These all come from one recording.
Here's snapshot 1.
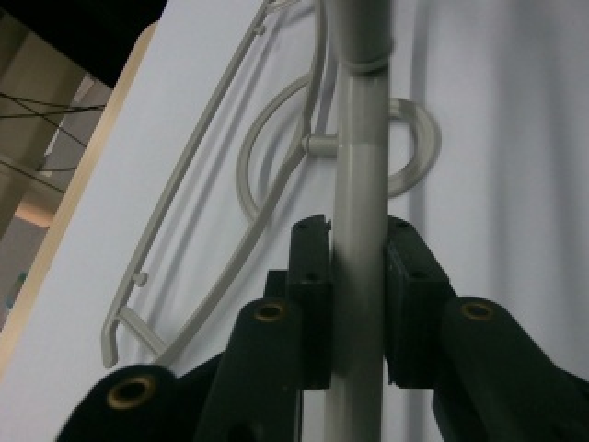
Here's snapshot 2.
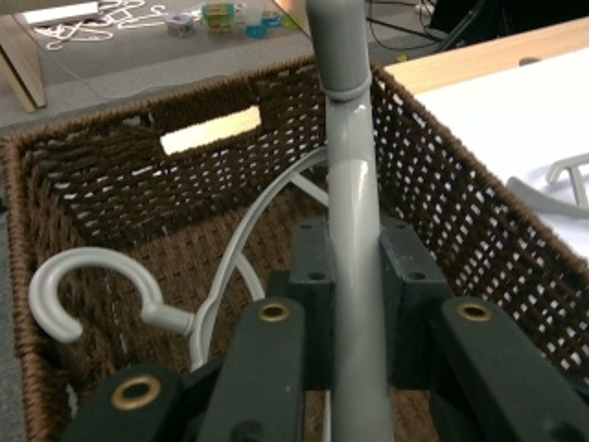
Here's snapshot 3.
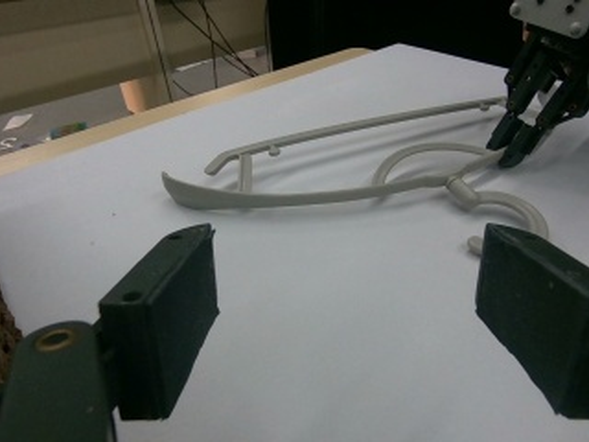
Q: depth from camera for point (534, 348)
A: Roughly 80 millimeters from the viewpoint.
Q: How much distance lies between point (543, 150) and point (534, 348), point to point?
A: My estimate is 357 millimeters.
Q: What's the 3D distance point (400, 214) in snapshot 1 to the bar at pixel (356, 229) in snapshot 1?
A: roughly 131 millimeters
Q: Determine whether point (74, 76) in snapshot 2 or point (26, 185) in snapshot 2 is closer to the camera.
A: Point (26, 185) in snapshot 2 is nearer the lens.
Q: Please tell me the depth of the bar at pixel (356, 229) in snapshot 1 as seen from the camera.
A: 95 millimeters, roughly.
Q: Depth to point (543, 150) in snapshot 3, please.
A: It's about 368 millimeters away.
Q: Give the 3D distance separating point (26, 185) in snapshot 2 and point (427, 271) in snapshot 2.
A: I'd say 253 millimeters.
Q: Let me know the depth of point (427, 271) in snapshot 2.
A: The camera is 80 millimeters from point (427, 271) in snapshot 2.
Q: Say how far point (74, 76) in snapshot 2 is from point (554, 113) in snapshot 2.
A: Best guess: 1765 millimeters.
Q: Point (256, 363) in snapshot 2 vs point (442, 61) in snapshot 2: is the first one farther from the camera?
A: no
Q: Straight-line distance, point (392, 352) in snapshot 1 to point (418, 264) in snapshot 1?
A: Looks like 19 millimeters.
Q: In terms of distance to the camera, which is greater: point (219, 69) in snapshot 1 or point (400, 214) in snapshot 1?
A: I think point (219, 69) in snapshot 1.
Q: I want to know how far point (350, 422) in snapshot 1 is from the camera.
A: That's 84 millimeters.
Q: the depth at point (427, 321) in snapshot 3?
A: It's about 226 millimeters away.
